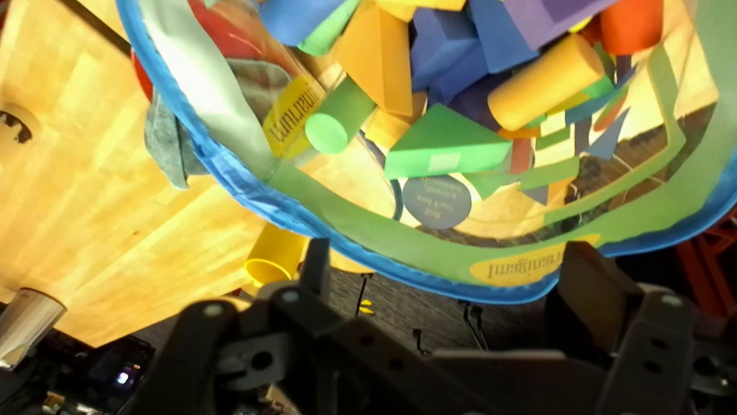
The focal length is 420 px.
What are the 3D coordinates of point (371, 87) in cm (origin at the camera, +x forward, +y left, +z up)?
(33.2, -0.1, 9.4)

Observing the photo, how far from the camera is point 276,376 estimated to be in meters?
0.113

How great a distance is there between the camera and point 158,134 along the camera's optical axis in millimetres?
627

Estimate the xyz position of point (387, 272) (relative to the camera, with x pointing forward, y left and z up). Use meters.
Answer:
(0.337, -0.014, -0.051)

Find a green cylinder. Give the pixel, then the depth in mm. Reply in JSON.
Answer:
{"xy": [340, 118], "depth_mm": 348}

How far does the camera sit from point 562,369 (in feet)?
0.299

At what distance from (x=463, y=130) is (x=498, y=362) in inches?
11.50

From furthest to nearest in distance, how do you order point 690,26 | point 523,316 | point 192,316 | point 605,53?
point 523,316, point 605,53, point 690,26, point 192,316

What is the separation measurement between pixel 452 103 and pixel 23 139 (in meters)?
0.839

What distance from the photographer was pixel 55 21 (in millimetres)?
599

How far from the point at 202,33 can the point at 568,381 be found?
0.938 ft

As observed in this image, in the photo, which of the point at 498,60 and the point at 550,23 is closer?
the point at 550,23

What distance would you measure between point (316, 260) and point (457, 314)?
3.121 m

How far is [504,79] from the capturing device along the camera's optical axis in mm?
355

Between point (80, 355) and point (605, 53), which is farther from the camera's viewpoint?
point (80, 355)

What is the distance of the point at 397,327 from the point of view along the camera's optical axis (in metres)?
3.441

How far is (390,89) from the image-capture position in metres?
0.331

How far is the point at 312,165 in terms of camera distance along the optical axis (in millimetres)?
361

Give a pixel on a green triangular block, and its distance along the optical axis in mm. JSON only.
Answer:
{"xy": [446, 144], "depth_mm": 354}
